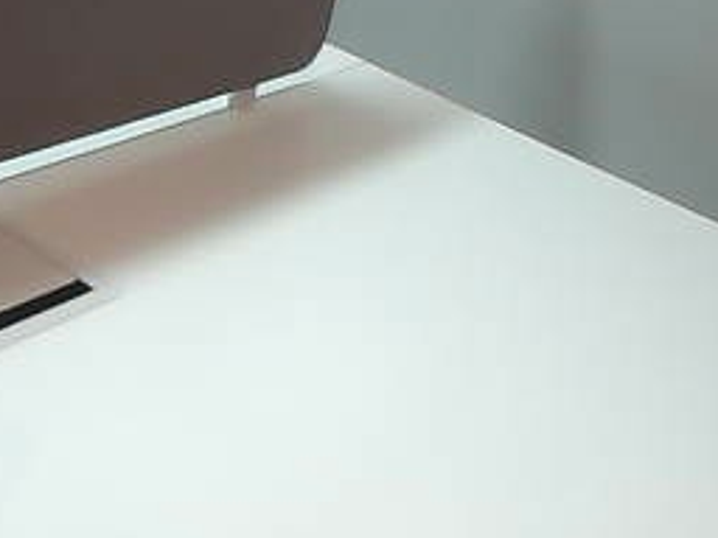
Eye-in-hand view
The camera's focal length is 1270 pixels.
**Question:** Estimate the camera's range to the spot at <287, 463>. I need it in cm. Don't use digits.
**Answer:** sixty-nine centimetres

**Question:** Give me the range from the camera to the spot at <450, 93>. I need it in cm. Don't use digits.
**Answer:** one hundred forty-two centimetres

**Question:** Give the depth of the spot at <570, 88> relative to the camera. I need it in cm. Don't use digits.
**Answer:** one hundred thirty-three centimetres

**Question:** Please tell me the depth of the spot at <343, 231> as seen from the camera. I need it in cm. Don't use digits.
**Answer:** ninety-three centimetres

